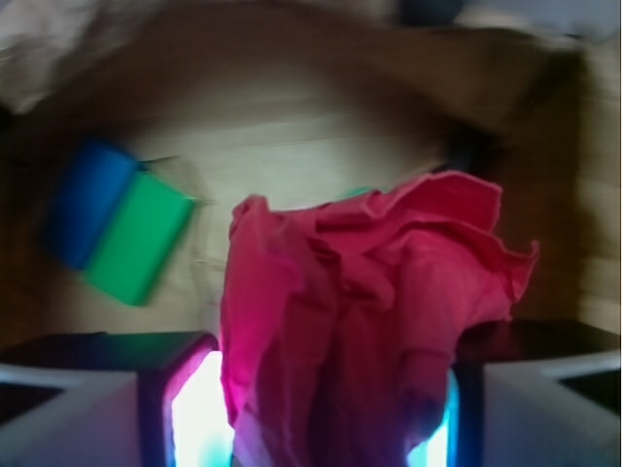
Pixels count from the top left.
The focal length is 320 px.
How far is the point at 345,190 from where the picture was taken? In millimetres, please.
165 mm.
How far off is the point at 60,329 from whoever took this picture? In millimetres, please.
About 164 mm.
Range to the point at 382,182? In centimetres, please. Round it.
Somewhere near 17 cm.
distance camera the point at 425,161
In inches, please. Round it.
Roughly 6 in from the viewpoint.
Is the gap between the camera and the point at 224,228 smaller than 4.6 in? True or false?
False
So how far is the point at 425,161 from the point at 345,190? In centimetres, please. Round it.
About 4 cm, straight-line.
